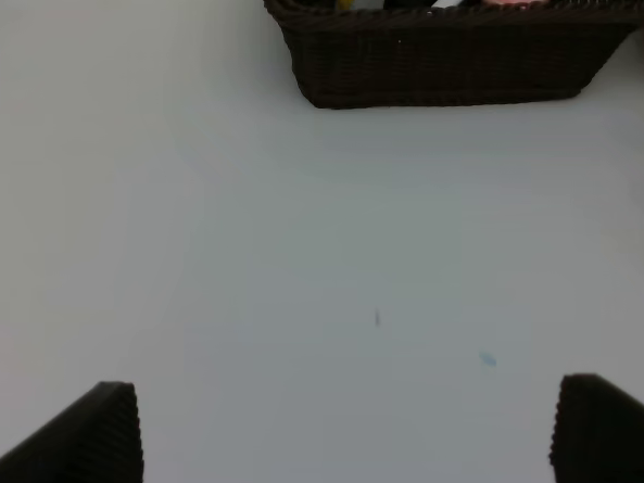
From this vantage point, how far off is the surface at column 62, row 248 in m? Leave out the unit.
0.432

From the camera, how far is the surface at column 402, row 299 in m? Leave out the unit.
0.419

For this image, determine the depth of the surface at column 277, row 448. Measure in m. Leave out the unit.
0.358

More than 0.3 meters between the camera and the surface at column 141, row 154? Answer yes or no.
Yes.

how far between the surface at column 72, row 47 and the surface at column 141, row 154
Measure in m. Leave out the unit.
0.143

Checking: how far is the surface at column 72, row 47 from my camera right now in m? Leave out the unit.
0.557

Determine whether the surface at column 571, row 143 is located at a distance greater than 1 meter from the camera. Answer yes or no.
No.

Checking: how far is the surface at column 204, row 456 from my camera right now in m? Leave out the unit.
0.354

